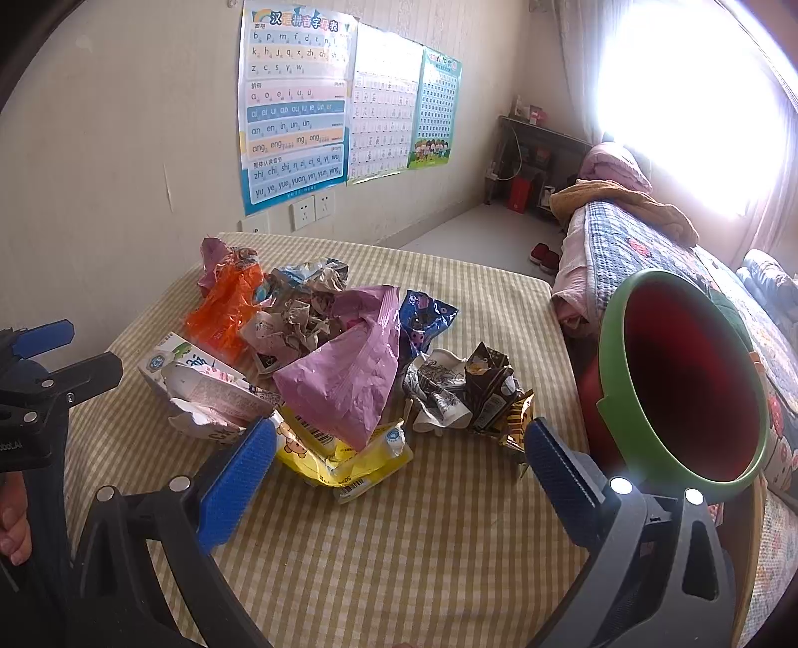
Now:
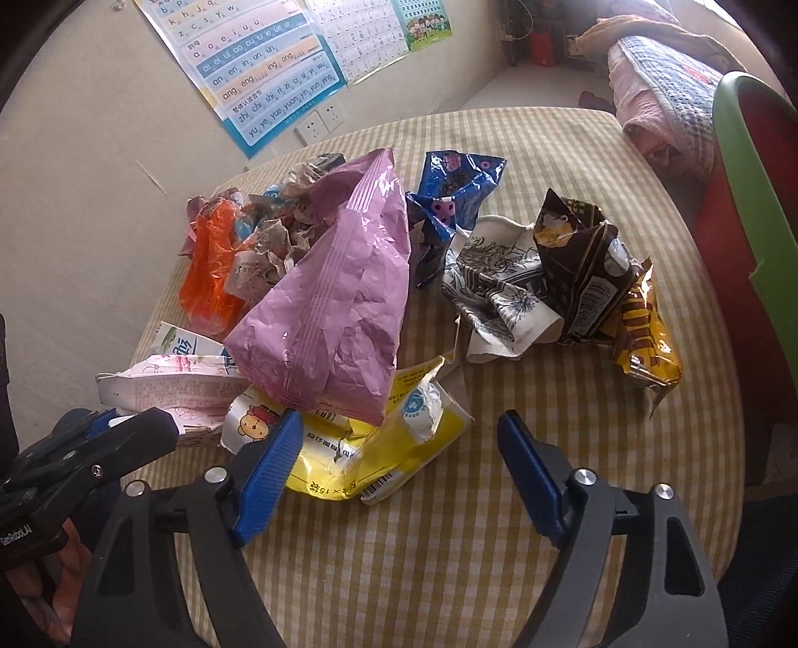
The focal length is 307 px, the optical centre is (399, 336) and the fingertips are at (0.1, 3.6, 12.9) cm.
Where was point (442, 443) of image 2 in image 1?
[396, 466]
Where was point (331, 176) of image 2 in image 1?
[356, 292]
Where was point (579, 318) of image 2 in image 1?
[481, 417]
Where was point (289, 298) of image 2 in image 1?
[325, 361]
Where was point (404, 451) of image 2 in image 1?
[384, 460]
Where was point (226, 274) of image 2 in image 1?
[239, 321]
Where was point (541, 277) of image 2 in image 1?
[463, 391]
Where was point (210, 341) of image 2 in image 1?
[230, 367]
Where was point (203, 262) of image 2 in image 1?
[220, 302]
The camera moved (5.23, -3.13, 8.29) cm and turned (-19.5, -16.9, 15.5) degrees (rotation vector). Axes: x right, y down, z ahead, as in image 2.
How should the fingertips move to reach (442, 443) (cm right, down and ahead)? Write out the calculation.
In image 1: (396, 466)
Lens distortion: small
Without the rotation = (396, 466) rotated by (19.5, 16.9, -15.5) degrees = (506, 343)
Parallax in y = 343 − 443 = -100 px
Pixels from centre = 343 − 336 = 7 px
Depth = (focal length × move down − pixels from centre × move ahead) ÷ parallax = (307 × (-3.13) − 7 × 8.29) ÷ (-100) = (-960.91 − 58.03) ÷ (-100) = -1018.94 ÷ (-100) = 10.2 cm
Right of the camera ≈ 1.5 cm
Down from the camera ≈ 3.7 cm
From the fingertips = (right, down, depth) − fingertips = (1.5, 3.7, 10.2) − (0.1, 3.6, 12.9) = (1.4, 0.1, -2.7) cm
Between the fingers? maybe
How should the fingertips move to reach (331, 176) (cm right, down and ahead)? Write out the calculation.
In image 1: (356, 292)
Lens distortion: too large to triangulate
Depth by eye ≈ 15.2 cm
Right of the camera ≈ -3.8 cm
Down from the camera ≈ -8.9 cm
From the fingertips = (right, down, depth) − fingertips = (-3.8, -8.9, 15.2) − (0.1, 3.6, 12.9) = (-3.9, -12.5, 2.3) cm
Between the fingers? no
